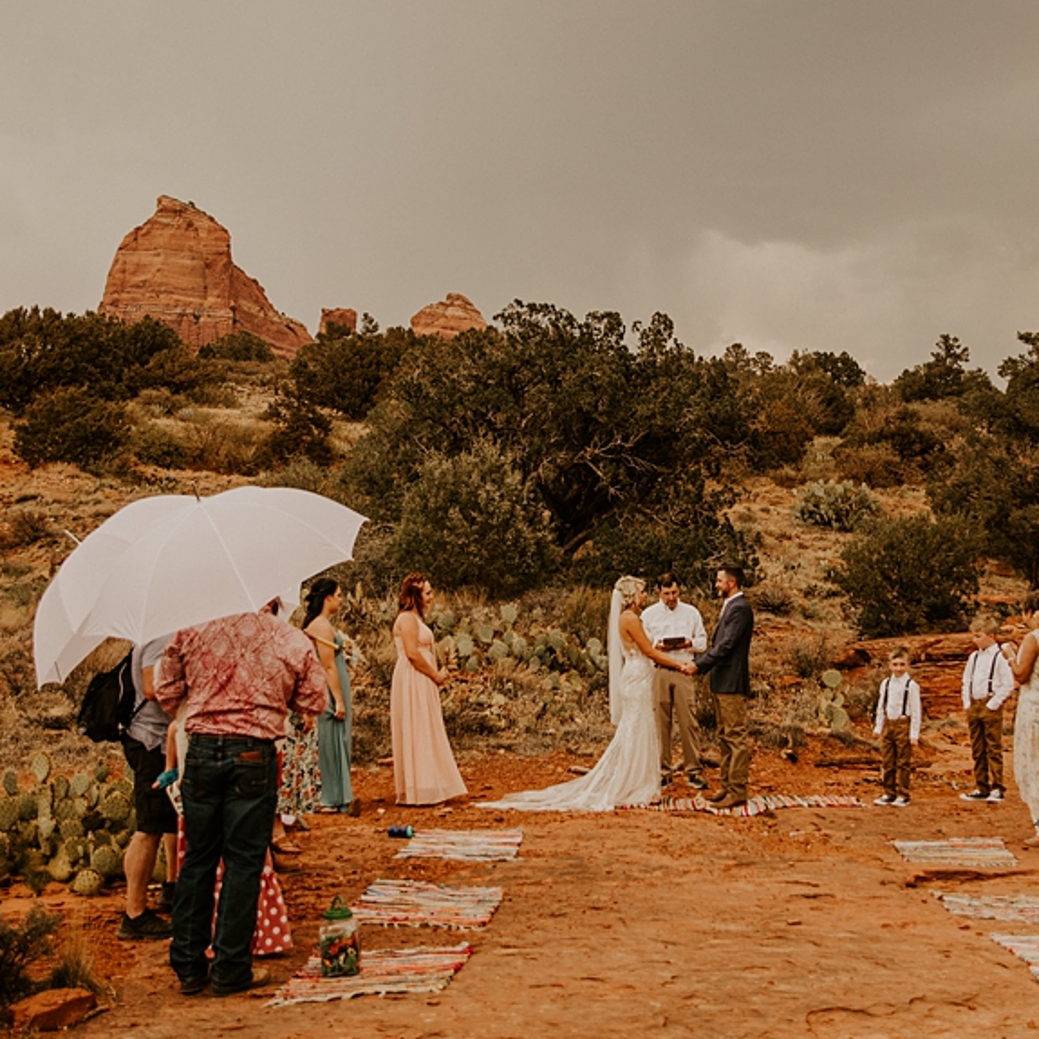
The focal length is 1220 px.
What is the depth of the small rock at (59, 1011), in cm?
557.8
